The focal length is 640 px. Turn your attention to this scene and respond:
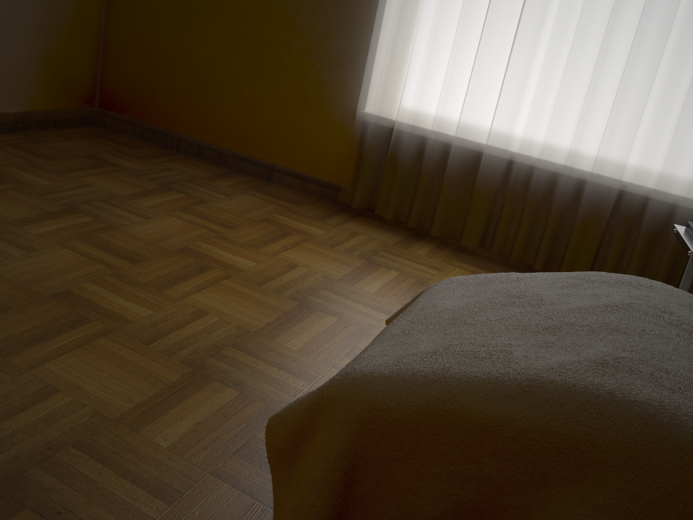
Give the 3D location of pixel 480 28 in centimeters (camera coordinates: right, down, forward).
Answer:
(55, -95, 256)

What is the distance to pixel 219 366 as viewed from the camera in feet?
5.45

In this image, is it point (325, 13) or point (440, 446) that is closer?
point (440, 446)

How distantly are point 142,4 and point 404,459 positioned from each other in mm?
3141

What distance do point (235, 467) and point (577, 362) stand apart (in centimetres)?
74

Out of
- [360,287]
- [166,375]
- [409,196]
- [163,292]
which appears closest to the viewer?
[166,375]

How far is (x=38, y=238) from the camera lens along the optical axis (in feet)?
7.06

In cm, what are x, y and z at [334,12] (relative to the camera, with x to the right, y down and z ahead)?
(-5, -115, 289)

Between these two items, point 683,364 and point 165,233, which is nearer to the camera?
point 683,364

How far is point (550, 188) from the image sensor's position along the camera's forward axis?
8.56 ft

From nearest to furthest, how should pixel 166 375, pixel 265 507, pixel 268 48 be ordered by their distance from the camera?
pixel 265 507
pixel 166 375
pixel 268 48

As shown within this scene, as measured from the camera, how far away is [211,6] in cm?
318

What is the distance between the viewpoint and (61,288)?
6.15ft

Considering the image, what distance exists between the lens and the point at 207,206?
2762mm

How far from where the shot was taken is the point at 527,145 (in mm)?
2582

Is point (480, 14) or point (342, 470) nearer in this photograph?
point (342, 470)

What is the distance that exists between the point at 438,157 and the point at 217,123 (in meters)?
1.25

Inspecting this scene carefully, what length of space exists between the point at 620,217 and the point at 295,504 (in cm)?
192

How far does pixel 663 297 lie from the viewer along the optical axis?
123cm

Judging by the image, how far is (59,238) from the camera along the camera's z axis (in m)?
2.18

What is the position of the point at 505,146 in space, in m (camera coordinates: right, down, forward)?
(0.66, -0.47, 2.61)

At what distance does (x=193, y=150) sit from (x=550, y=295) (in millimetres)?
2616

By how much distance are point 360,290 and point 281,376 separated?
64 centimetres
